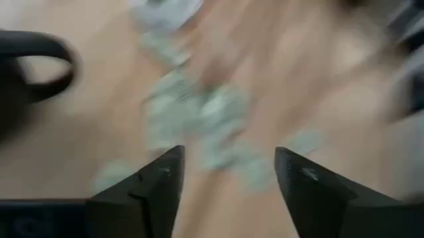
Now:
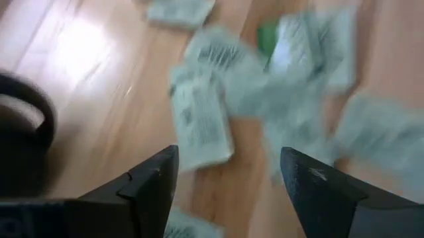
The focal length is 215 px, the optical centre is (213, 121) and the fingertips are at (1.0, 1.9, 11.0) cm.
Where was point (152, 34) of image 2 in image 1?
[140, 58]
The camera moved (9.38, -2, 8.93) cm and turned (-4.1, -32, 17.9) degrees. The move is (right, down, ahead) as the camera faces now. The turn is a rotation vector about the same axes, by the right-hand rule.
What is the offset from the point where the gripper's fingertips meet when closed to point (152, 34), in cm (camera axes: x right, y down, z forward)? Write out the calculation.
Match in image 1: (140, 58)
Lens distortion: small
With the camera's turn undone = (140, 58) rotated by (4.1, 32, -17.9) degrees = (244, 51)
Shift in x = 244 - 152 = 92 px
Pixels from centre = 244 - 213 = 31 px
Depth = (focal length * move right - pixels from centre * move ahead) / shift = (215 * 9.38 - 31 * 8.93) / 92 = (2016.7 - 276.83) / 92 = 1739.87 / 92 = 18.9 cm
Right of the camera = (x - centre x) * depth / focal length = (152 - 213) * 18.9 / 215 = -5.4 cm
Down from the camera = (y - centre y) * depth / focal length = (34 - 121) * 18.9 / 215 = -7.6 cm
From the fingertips = (right, down, depth) - fingertips = (-5.4, -7.6, 18.9) - (1.0, 1.9, 11.0) = (-6.4, -9.5, 7.9) cm
Between the fingers? no
